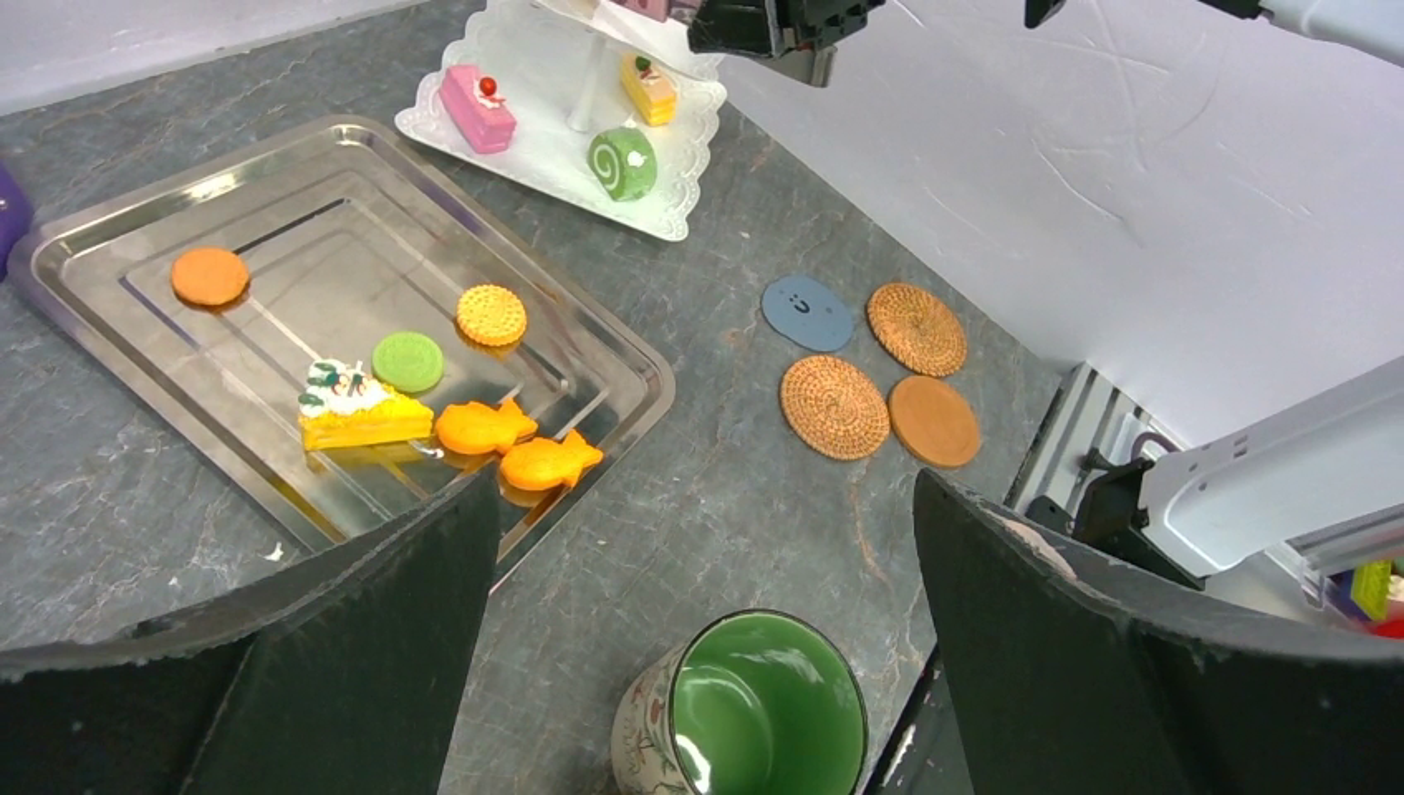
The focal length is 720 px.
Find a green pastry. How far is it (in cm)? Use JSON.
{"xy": [621, 149], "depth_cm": 59.2}
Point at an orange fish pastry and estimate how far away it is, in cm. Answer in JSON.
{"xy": [480, 429], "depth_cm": 45.3}
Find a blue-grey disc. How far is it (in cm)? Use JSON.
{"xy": [807, 313], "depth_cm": 63.8}
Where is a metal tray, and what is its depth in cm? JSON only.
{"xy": [363, 240], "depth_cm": 51.1}
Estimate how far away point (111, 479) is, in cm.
38.0
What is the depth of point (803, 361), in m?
0.603
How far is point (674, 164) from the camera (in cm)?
66.0
